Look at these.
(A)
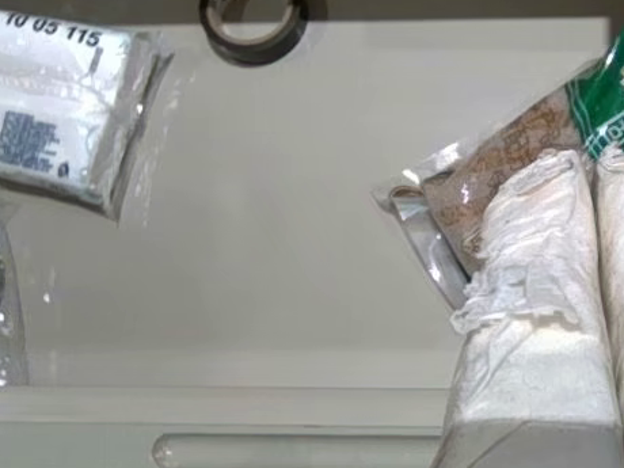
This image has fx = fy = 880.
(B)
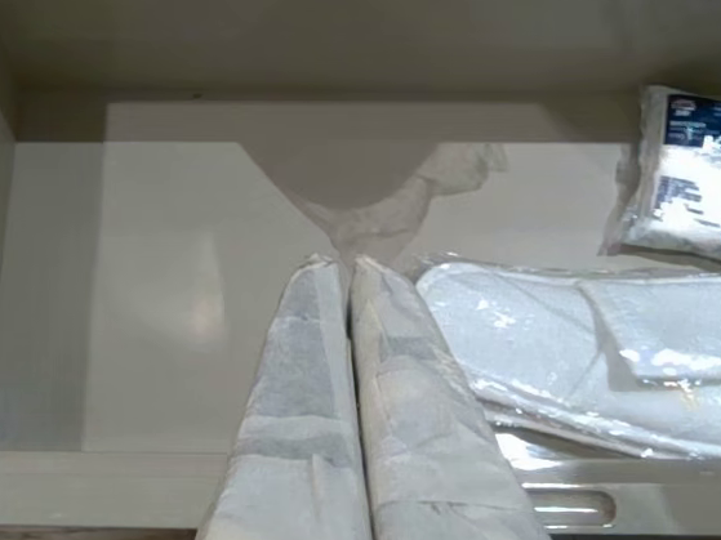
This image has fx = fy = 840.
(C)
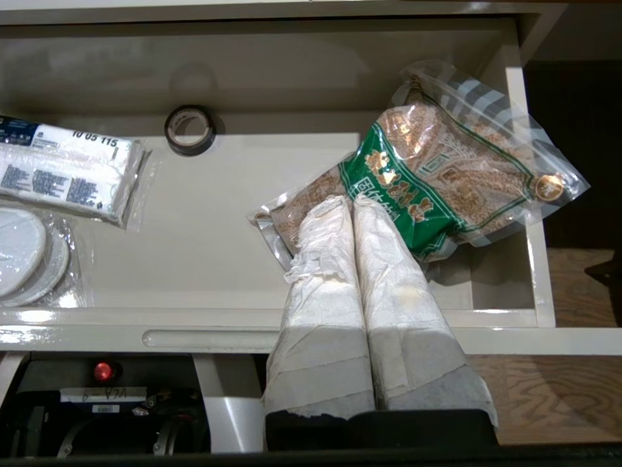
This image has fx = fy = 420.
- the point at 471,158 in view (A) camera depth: 46.9 cm
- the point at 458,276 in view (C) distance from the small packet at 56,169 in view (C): 49.1 cm
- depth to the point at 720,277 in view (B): 53.1 cm
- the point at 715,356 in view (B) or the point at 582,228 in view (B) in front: the point at 715,356 in view (B)
